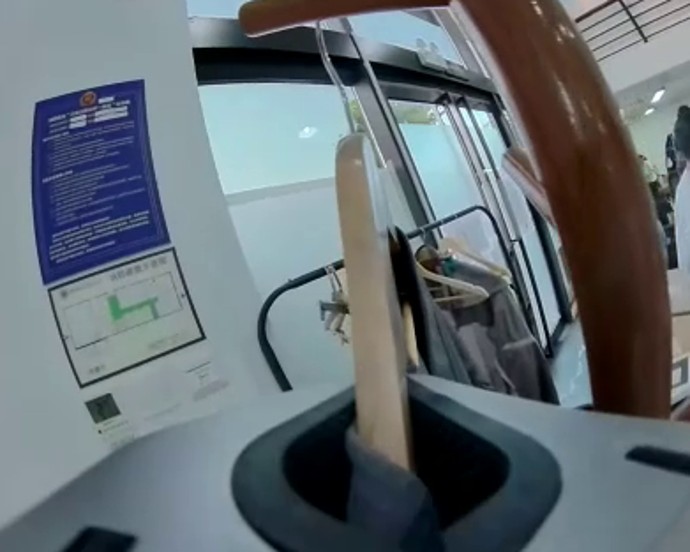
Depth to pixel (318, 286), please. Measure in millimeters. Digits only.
1082
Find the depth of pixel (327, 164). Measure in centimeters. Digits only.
122.9
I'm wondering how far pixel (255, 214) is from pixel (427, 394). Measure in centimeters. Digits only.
105.1
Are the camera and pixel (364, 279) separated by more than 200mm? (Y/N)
N
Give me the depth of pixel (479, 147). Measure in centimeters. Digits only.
188.0
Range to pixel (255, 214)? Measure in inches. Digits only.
40.3
